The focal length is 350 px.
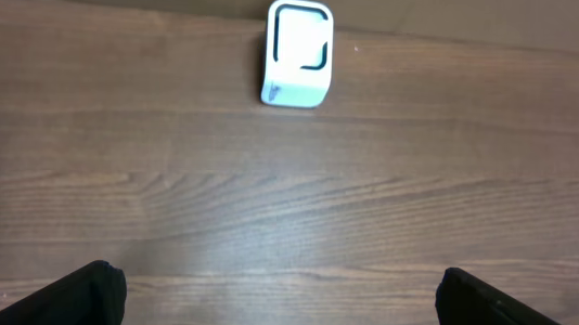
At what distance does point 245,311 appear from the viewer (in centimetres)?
41.2

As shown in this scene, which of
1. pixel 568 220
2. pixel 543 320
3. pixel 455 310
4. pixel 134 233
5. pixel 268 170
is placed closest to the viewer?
pixel 543 320

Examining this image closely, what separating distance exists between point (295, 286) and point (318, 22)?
0.341 metres

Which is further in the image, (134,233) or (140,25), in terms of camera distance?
(140,25)

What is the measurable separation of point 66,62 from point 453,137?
575 millimetres

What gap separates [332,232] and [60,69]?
41.9 cm

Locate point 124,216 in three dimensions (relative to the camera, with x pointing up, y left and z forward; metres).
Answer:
(-0.064, 0.197, 0.413)

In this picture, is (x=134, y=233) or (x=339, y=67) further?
(x=339, y=67)

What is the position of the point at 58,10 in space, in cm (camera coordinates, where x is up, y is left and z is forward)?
(21.5, 32.7, 47.9)

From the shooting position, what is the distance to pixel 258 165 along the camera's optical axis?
1.551 ft

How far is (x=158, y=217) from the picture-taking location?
1.385 feet

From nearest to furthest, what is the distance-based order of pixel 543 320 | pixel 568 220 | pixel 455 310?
1. pixel 543 320
2. pixel 455 310
3. pixel 568 220

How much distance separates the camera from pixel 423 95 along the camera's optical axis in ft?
1.883

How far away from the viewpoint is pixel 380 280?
18.14 inches

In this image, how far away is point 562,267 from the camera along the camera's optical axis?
530 millimetres

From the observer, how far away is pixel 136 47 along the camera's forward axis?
19.18 inches

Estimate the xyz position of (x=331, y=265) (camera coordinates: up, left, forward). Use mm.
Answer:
(-132, -53, 452)

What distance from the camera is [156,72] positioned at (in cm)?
48.2

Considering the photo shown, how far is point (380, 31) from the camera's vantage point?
0.598m

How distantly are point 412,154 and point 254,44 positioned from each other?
29.1 centimetres

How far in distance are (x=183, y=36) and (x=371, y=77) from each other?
0.295 m

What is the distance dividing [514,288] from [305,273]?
304 mm

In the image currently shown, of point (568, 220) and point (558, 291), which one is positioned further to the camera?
point (568, 220)
